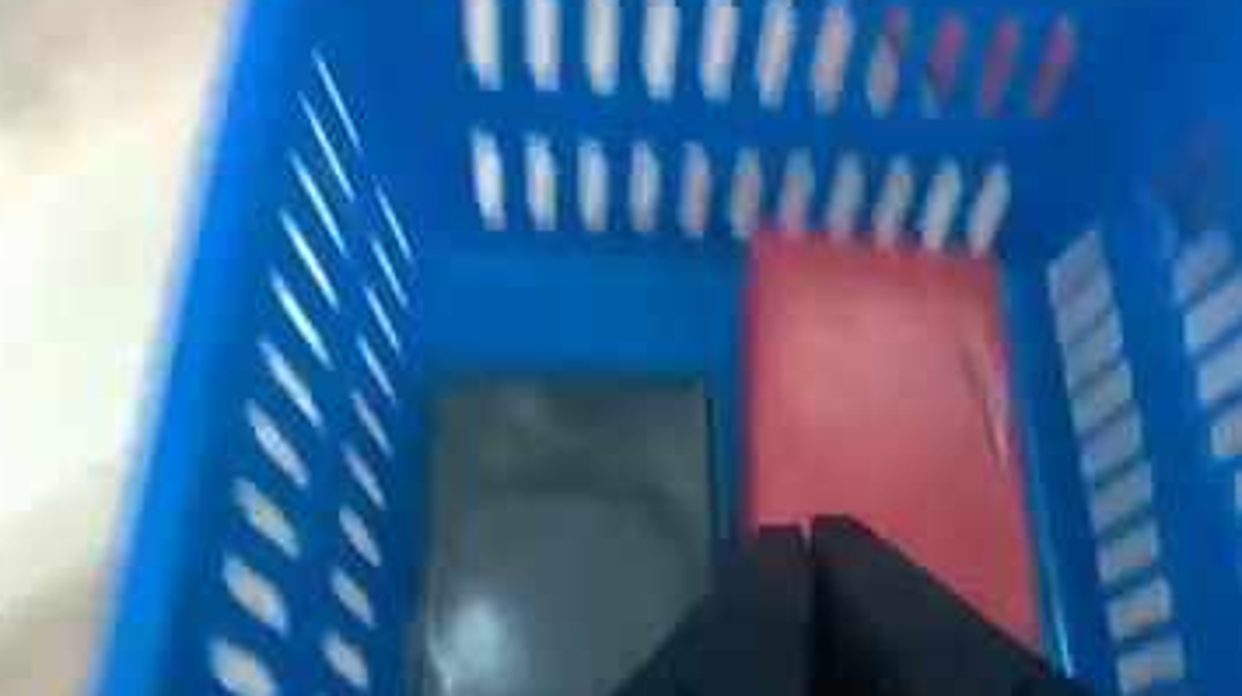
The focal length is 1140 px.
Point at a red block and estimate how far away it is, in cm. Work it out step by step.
Location: (879, 389)
Opposite edges: (746, 442), (1019, 442)
Apparent size = 1019 - 746 = 273 px
True size ≈ 3.8 cm
Distance = focal length · true size / apparent size = 1140 · 3.8 / 273 = 15.9 cm
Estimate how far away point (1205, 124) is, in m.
0.133
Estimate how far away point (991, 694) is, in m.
0.070
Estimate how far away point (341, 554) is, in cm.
12.2
